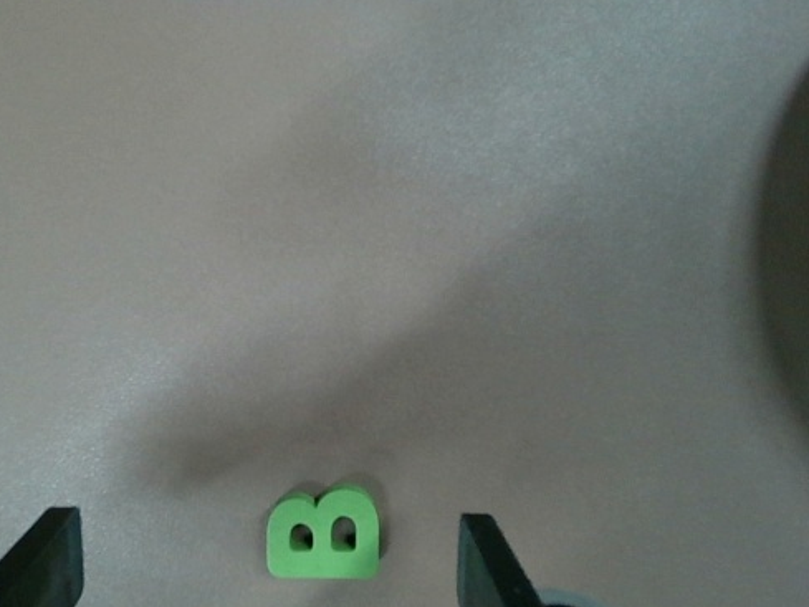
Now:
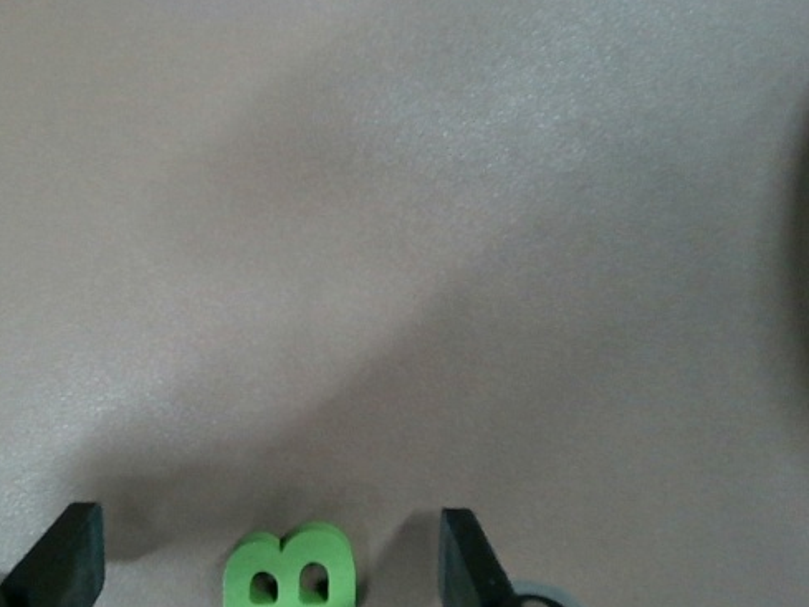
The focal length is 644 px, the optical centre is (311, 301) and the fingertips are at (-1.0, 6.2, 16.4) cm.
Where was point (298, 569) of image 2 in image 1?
[330, 522]
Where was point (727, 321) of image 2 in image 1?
[701, 313]
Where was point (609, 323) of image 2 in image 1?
[598, 314]
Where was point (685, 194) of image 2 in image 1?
[664, 203]
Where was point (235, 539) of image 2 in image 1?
[277, 496]
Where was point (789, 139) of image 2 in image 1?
[756, 155]
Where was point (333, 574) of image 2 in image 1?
[360, 526]
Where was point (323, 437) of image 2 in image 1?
[351, 411]
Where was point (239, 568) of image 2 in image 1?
[280, 521]
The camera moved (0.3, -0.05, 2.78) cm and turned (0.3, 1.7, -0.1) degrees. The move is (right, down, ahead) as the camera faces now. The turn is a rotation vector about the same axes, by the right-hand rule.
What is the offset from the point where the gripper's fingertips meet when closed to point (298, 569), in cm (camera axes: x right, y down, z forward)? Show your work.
Same point in image 1: (330, 522)
Lens distortion: small
Without the rotation = (330, 522) rotated by (-0.3, -1.7, 0.1) degrees = (311, 526)
Shift in y = 526 - 569 = -43 px
Pixels from centre = 526 - 301 = 225 px
Depth = (focal length * move down - pixels from centre * move ahead) / shift = (644 * (-0.05) - 225 * 2.78) / (-43) = (-32.2 - 625.5) / (-43) = -657.7 / (-43) = 15.3 cm
Right of the camera = (x - centre x) * depth / focal length = (298 - 311) * 15.3 / 644 = -0.3 cm
Down from the camera = (y - centre y) * depth / focal length = (569 - 301) * 15.3 / 644 = 6.4 cm
From the fingertips = (right, down, depth) - fingertips = (-0.3, 6.4, 15.3) - (-1.0, 6.2, 16.4) = (0.7, 0.2, -1.1) cm
Between the fingers? yes
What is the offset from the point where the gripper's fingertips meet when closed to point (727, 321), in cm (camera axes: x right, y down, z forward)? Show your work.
Same point in image 1: (701, 313)
Lens distortion: small
Without the rotation = (701, 313) rotated by (-0.3, -1.7, 0.1) degrees = (675, 317)
Shift in x = 675 - 727 = -52 px
Pixels from centre = 675 - 311 = 364 px
Depth = (focal length * move right - pixels from centre * move ahead) / shift = (644 * 0.3 - 364 * 2.78) / (-52) = (193.2 - 1011.92) / (-52) = -818.72 / (-52) = 15.7 cm
Right of the camera: about 10.3 cm
Down from the camera: about 0.5 cm
From the fingertips = (right, down, depth) - fingertips = (10.3, 0.5, 15.7) - (-1.0, 6.2, 16.4) = (11.3, -5.7, -0.7) cm
Between the fingers? no
